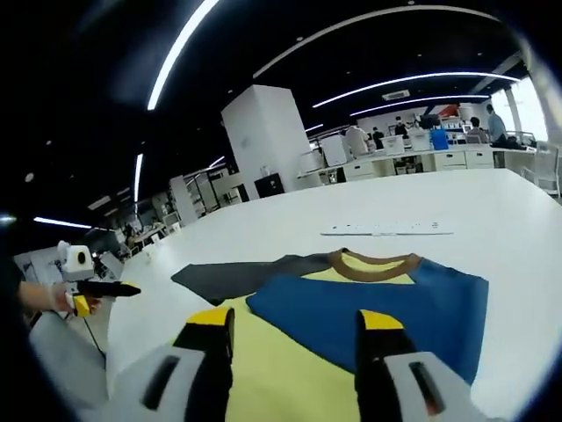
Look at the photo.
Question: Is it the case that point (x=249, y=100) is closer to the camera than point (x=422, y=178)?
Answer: No.

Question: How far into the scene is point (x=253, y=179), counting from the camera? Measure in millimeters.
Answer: About 2992 millimeters.

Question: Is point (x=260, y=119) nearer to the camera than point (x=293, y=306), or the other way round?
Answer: Point (x=293, y=306).

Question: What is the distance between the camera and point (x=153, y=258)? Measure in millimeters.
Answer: About 745 millimeters.

